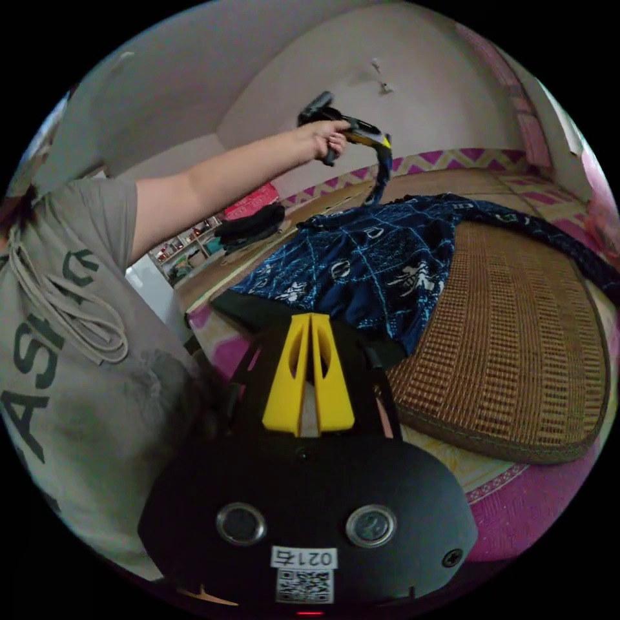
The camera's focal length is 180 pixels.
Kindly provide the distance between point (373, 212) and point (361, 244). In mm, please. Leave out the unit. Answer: 288
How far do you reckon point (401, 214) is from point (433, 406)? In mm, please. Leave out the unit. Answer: 608
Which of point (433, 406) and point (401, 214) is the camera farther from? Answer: point (401, 214)
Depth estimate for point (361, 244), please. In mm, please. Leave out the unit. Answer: 471
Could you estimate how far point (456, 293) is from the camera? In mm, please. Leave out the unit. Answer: 232
